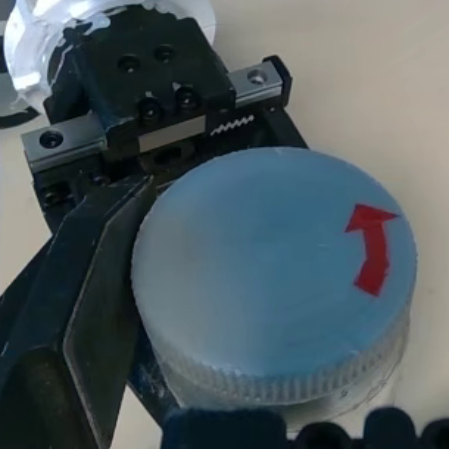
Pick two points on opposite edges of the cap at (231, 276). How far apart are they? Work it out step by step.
Actual size: about 4.6 cm
Edge pixels: (131, 265), (412, 296)
Size in pixels = sqrt((412 - 131)^2 + (296 - 265)^2) = 283 px
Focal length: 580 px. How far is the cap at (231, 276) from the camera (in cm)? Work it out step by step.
Distance from the camera = focal length * actual size / size in pixels = 580 * 4.6 / 283 = 9.4 cm
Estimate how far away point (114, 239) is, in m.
0.098
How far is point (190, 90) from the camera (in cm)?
14.3
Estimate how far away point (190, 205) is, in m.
0.107
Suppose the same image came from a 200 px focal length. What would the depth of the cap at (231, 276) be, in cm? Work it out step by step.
Distance from the camera = focal length * actual size / size in pixels = 200 * 4.6 / 283 = 3.3 cm
